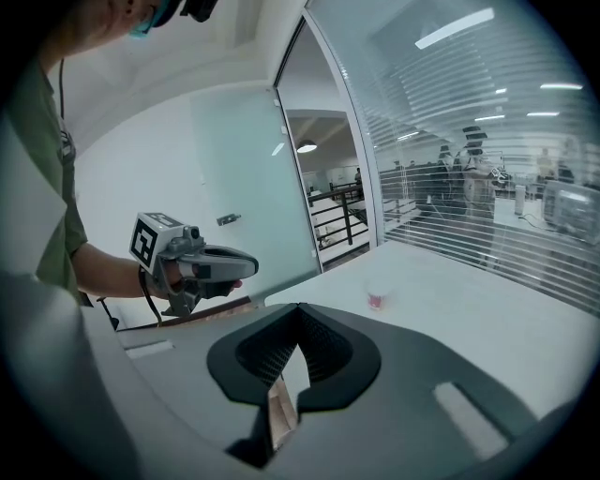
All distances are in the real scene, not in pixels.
Question: how far the point at <359, 234> from the point at <274, 122>
No need to be exact.
Answer: 2.1 m

Question: Roughly how far is the point at <276, 260> from the point at <323, 128> in the actual scene? No need to be exact.
Answer: Estimated: 2.8 m.

Question: What is the distance between the camera and the point at <276, 260>? No need to be exact.
Answer: I'd say 1.5 m.

Question: Is the point at <327, 235> or is the point at <274, 122> the farther one from the camera?
Answer: the point at <327, 235>

Question: I want to know how far the point at <343, 218> is from the camera. No need to be exact.
Answer: About 2.2 m from the camera.

Question: At what distance from the camera does the point at <359, 234> appear? No need to be exact.
Answer: The point at <359, 234> sits about 2.4 m away.

Question: how far between the point at <252, 286> and the point at <327, 235>
No need to be exact.
Answer: The distance is about 1.2 m.

Question: How far back from the lens is the point at <252, 286>? No need to be exact.
Answer: It's about 1.4 m away.

